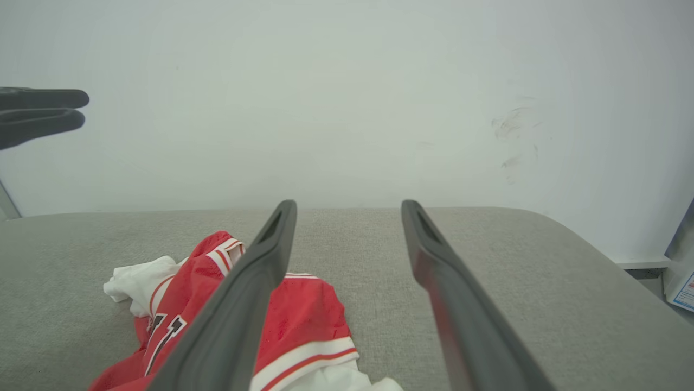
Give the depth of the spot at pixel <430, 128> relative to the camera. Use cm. The depth is 59.4 cm.
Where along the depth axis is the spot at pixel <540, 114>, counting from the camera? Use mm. Estimated at 570 mm.
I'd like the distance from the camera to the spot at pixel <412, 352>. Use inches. 8.7 in, roughly.
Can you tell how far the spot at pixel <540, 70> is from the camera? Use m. It's about 0.537 m away.
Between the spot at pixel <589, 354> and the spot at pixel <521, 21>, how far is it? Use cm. ~57.5 cm
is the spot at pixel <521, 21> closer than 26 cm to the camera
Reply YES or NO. NO
